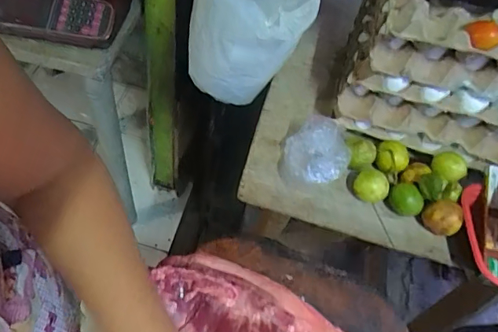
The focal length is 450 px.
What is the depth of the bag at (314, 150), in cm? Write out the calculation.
Edge pixels: (280, 155), (350, 155)
Actual size ≈ 9.6 cm
Size in the image = 350 − 280 = 70 px
Distance = focal length × actual size ÷ size in the image = 450 × 9.6 ÷ 70 = 61.7 cm
